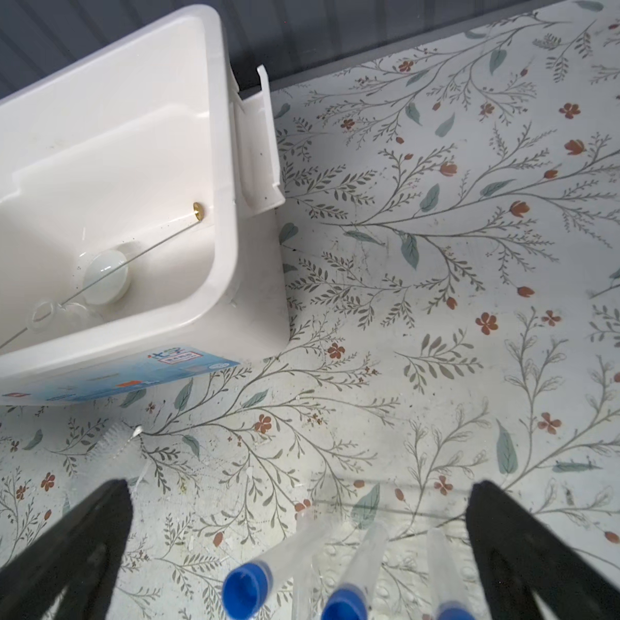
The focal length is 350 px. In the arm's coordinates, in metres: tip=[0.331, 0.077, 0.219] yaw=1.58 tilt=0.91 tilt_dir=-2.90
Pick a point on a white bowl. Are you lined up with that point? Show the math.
White bowl: pixel (102, 267)
Spot straight below the gripper: (370, 475)
Offset right in the picture ≈ -0.288 m
Offset up in the picture ≈ 0.208 m
Picture right, in the arm's axes = (cos(yaw), sin(yaw)) = (cos(1.58), sin(1.58)) = (-0.009, 1.000)
Picture up, in the arm's axes = (-sin(yaw), cos(yaw)) = (-1.000, -0.009)
Move = offset right × picture right + offset up × picture up = -0.288 × (-0.009, 1.000) + 0.208 × (-1.000, -0.009) = (-0.205, -0.290) m
Goal = tip + move = (0.331, 0.077) + (-0.205, -0.290) = (0.126, -0.213) m
Distance to move = √((-0.205)² + (-0.290)²) = 0.355 m
Lined up (within 0.02 m)? 0.355 ≥ 0.02, so no
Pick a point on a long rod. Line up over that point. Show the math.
Long rod: pixel (155, 245)
Spot straight below the gripper: (370, 475)
Offset right in the picture ≈ -0.233 m
Offset up in the picture ≈ 0.235 m
Picture right, in the arm's axes = (cos(yaw), sin(yaw)) = (cos(1.58), sin(1.58)) = (-0.009, 1.000)
Picture up, in the arm's axes = (-sin(yaw), cos(yaw)) = (-1.000, -0.009)
Move = offset right × picture right + offset up × picture up = -0.233 × (-0.009, 1.000) + 0.235 × (-1.000, -0.009) = (-0.233, -0.235) m
Goal = tip + move = (0.331, 0.077) + (-0.233, -0.235) = (0.098, -0.158) m
Distance to move = √((-0.233)² + (-0.235)²) = 0.331 m
Lined up already (within 0.02 m)? 0.331 ≥ 0.02, so no
